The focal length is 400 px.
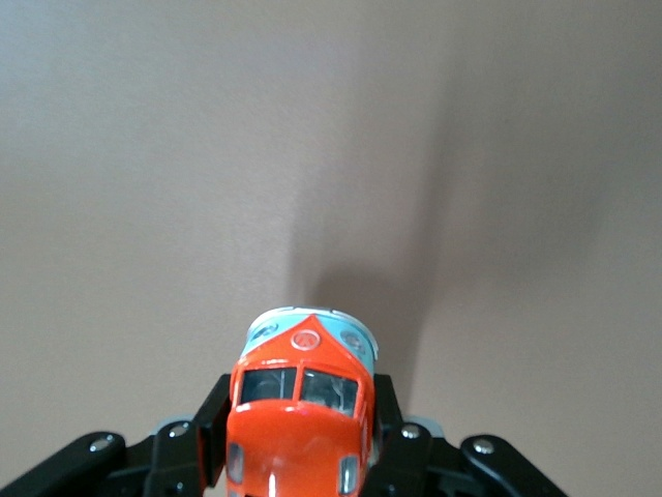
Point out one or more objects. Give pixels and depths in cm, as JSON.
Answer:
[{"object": "bus", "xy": [300, 414], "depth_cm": 11.0}]

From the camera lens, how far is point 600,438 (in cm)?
21.6

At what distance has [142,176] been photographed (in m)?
0.215

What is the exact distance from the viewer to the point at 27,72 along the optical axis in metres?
0.210

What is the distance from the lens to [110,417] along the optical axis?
0.247 metres

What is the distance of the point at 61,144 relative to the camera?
0.216m

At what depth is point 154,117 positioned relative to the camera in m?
0.208

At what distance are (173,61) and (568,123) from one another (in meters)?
0.196

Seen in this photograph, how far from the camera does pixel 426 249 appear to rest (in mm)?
207

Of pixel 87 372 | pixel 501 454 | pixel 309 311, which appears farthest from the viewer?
pixel 87 372

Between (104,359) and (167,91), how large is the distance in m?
0.160

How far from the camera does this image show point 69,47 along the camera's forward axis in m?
0.205

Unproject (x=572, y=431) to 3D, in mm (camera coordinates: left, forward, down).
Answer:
(-131, 218, 99)

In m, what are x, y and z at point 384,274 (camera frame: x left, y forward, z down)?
(-0.027, 0.211, 0.013)

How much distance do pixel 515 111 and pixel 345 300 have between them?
0.413ft

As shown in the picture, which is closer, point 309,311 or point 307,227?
point 309,311

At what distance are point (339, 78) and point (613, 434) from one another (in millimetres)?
237
